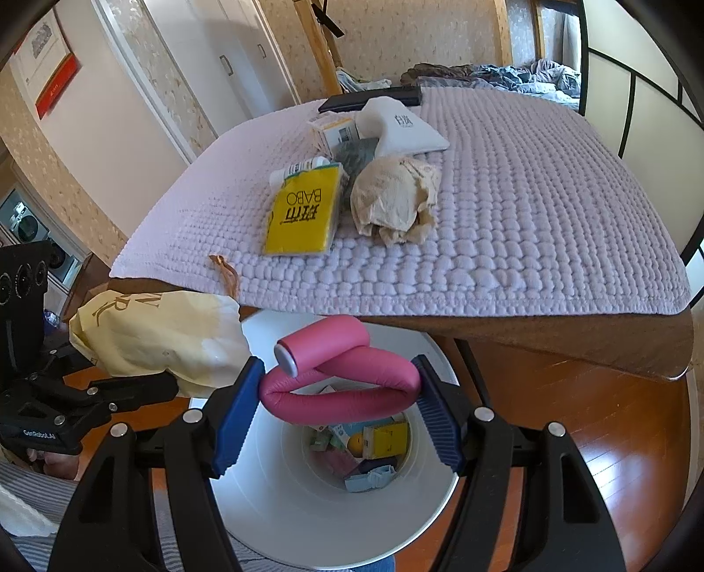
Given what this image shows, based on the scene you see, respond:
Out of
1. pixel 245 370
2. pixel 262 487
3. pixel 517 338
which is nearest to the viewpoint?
pixel 245 370

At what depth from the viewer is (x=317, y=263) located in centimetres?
20.6

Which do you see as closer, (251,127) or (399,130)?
(399,130)

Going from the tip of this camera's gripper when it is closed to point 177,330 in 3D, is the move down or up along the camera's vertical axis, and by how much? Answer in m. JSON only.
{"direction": "up", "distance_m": 0.022}

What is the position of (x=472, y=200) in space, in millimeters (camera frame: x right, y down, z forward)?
(110, -82, 197)

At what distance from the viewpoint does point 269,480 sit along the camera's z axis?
277mm

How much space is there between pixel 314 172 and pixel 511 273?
166 millimetres

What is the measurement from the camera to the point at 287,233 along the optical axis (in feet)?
0.680

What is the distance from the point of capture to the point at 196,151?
779mm

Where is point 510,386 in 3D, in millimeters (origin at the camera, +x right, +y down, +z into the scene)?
(593, 306, 776)

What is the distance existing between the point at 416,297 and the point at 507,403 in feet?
2.837

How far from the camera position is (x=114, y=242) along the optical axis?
3.525 feet

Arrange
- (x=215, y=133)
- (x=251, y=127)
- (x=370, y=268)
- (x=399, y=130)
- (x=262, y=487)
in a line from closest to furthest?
(x=370, y=268)
(x=399, y=130)
(x=262, y=487)
(x=251, y=127)
(x=215, y=133)

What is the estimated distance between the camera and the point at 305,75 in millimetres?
2001

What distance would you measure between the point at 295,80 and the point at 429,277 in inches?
115.11

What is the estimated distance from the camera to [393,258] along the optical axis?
0.188m

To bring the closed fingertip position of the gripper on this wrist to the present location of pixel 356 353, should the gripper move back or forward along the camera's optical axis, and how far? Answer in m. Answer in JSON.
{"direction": "back", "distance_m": 0.026}

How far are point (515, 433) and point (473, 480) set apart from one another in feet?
0.100

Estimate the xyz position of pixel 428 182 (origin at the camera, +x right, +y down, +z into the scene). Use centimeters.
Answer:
(6.1, -8.0, 16.8)

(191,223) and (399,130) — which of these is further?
(191,223)

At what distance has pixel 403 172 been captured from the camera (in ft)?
0.545

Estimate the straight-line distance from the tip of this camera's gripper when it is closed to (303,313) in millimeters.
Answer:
70

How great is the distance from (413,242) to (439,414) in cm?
13.3

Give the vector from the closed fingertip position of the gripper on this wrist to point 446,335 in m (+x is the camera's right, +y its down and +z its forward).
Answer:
(0.065, -0.014, 0.030)

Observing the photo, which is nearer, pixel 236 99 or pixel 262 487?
pixel 262 487

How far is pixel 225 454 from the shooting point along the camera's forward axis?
0.065 metres

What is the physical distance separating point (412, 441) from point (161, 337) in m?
0.400
